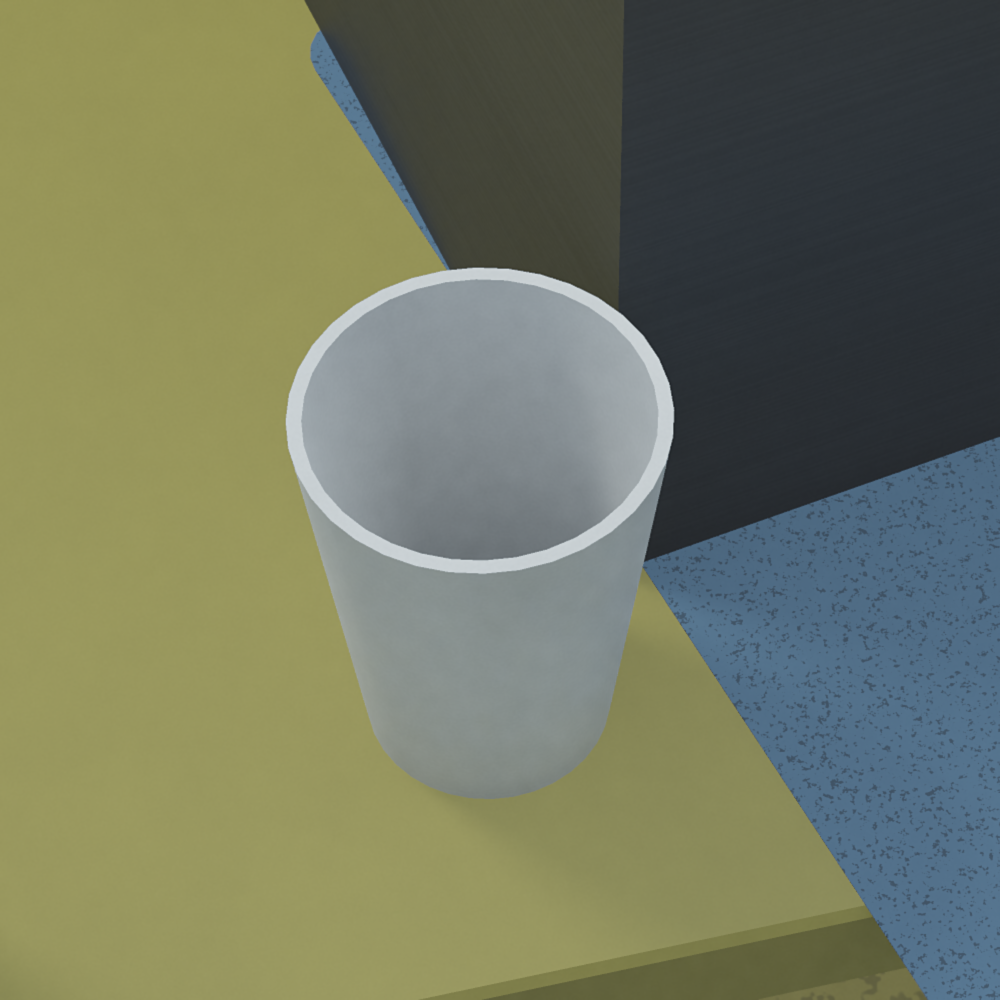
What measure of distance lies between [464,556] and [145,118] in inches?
6.69

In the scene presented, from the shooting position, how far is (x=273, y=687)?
2.547 feet

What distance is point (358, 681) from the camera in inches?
29.76

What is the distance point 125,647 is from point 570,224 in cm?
14.2

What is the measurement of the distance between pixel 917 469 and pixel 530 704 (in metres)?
0.134

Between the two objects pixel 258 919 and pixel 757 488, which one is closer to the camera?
pixel 258 919

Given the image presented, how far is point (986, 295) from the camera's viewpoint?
768 mm

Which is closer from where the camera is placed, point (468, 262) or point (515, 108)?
point (515, 108)

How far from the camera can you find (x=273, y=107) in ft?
2.888

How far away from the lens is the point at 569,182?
723 millimetres

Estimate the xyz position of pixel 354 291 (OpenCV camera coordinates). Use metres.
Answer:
(-0.035, -0.050, 0.844)

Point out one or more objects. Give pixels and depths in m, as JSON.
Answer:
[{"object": "cup", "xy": [482, 472], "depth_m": 0.756}]

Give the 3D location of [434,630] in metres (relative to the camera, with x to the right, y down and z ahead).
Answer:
(-0.013, 0.026, 0.694)

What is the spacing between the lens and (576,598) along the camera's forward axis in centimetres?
69.1

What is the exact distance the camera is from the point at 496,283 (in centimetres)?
71.6

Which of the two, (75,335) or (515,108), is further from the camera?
(75,335)

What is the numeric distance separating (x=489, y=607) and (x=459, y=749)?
0.064 metres

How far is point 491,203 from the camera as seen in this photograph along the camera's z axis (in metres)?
0.789
